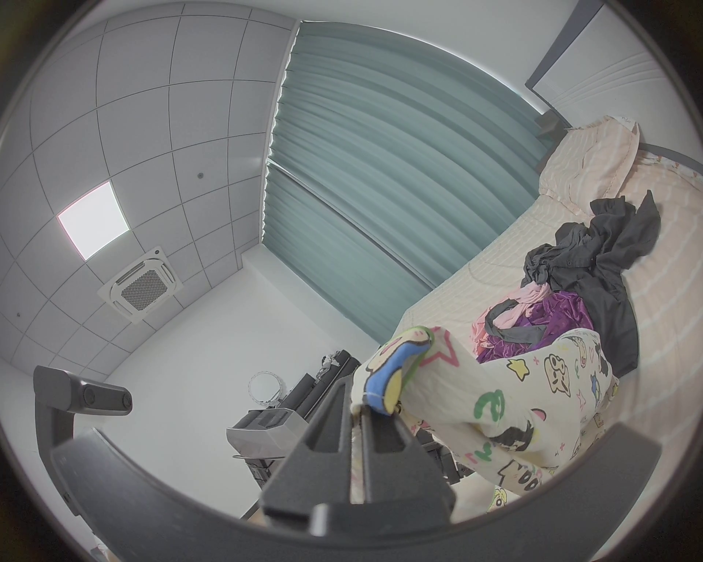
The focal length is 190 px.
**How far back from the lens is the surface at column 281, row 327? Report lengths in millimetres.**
3068 millimetres.

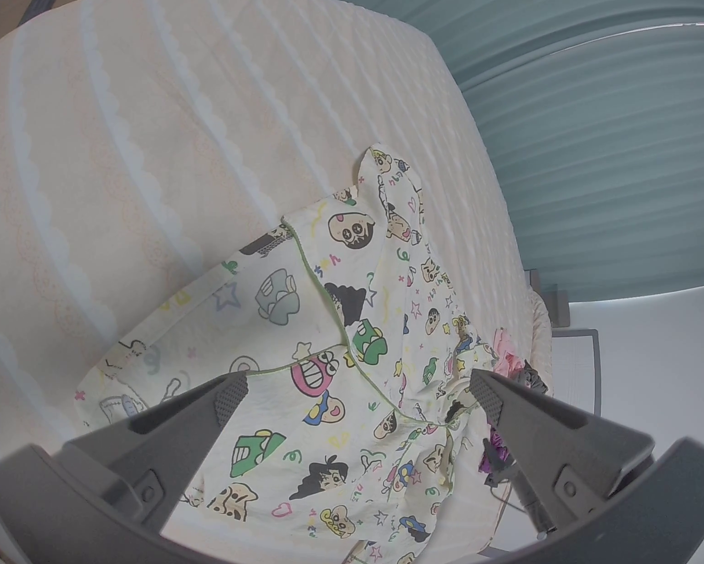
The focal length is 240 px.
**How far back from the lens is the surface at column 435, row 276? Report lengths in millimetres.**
387 millimetres.

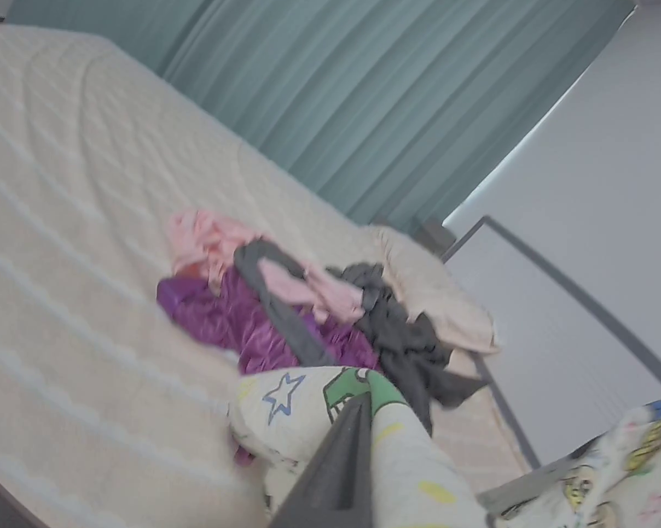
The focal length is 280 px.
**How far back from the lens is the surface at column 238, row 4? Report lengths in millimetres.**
1060 millimetres.

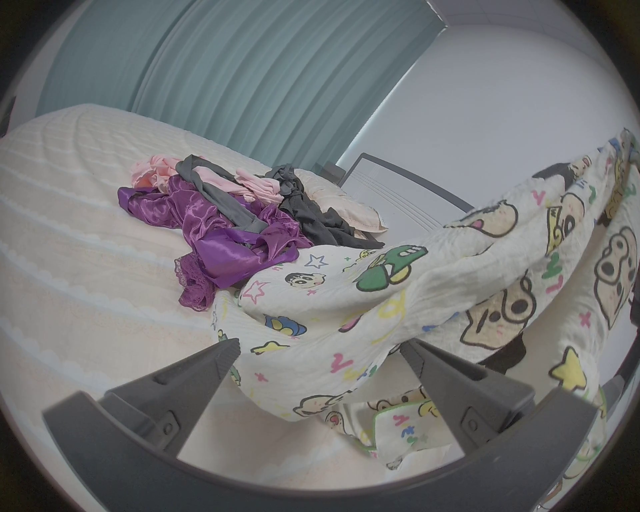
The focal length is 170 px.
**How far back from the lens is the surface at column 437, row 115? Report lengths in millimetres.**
774 millimetres.

